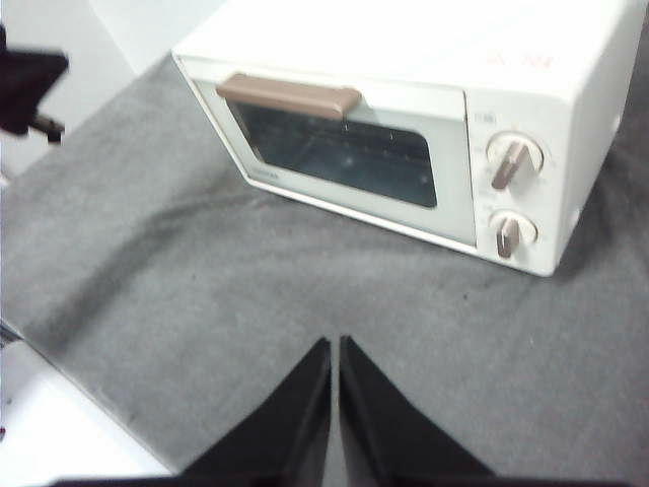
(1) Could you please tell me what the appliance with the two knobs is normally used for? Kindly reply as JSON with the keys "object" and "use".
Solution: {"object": "toaster oven", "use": "toasting, baking or reheating food"}
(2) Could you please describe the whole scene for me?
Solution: The view looks down at a tilted angle onto a dark grey surface with a white, boxy appliance standing on it. Its front has a dark window, a brown handle and a pair of knobs. Dark gripper parts show at the bottom edge, and another dark object is partly visible at the upper left.
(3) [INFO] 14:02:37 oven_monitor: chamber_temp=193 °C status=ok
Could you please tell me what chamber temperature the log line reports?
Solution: The log line reports a chamber temperature of 193 °C.
(4) How far off is point x=451, y=338 from whoever took this picture?
Solution: It's roughly 40.0 centimetres from the lens.
(5) Guess how far the oven at pixel x=406, y=121 is from the lens.
Solution: Its depth is about 33.9 centimetres.
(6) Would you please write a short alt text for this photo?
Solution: A white countertop appliance with a brown handle sits on a dark grey surface, with dark gripper parts in the foreground.
(7) How far from the camera would you say point x=168, y=174 is?
Solution: 67.5 centimetres, roughly.
